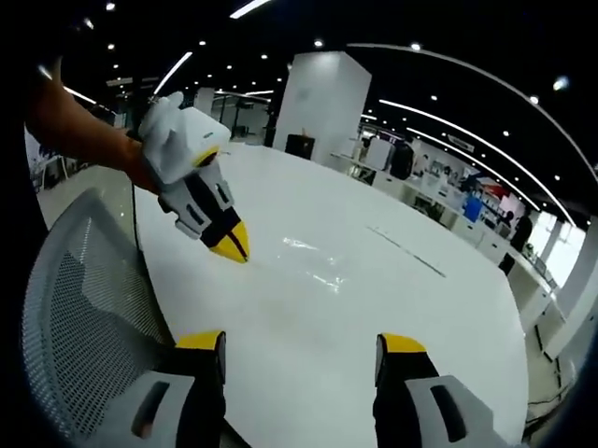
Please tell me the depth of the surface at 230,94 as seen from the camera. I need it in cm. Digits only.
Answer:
463
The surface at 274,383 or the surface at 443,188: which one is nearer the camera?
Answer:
surface at 274,383
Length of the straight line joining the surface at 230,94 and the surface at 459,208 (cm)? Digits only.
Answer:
643
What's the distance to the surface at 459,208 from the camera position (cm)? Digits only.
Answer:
193
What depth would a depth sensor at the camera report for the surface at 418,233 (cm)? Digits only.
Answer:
69
